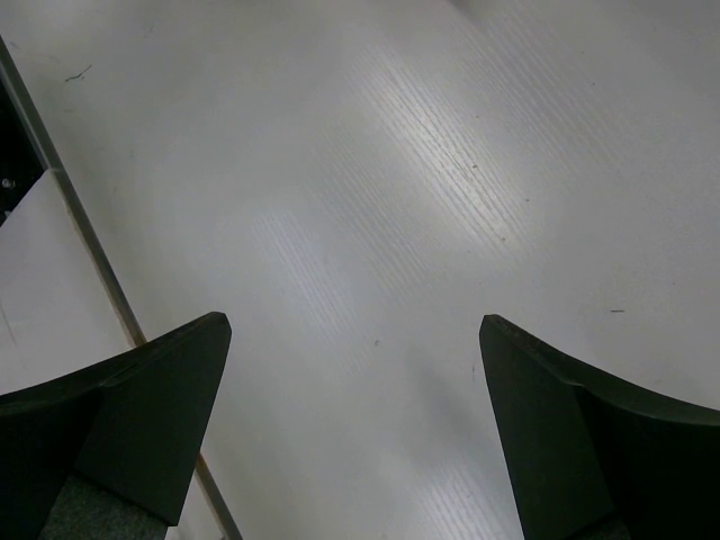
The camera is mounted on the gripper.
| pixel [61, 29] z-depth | 47.3 centimeters |
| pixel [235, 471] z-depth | 36.9 centimeters |
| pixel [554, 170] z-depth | 28.7 centimeters |
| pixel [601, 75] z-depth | 27.9 centimeters |
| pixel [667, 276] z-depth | 26.2 centimeters |
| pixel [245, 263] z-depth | 37.3 centimeters |
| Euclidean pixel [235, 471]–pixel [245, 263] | 17.5 centimeters |
